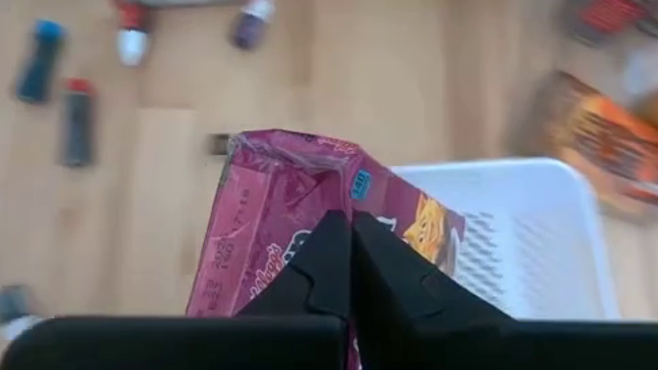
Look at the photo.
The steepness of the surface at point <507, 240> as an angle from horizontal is 5°.
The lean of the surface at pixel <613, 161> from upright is 57°.
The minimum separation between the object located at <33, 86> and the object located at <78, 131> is 2cm.
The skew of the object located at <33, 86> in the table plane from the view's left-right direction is 84°.
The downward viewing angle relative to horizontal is 79°.
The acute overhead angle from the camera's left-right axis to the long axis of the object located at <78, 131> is 83°.
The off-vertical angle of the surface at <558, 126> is 77°.
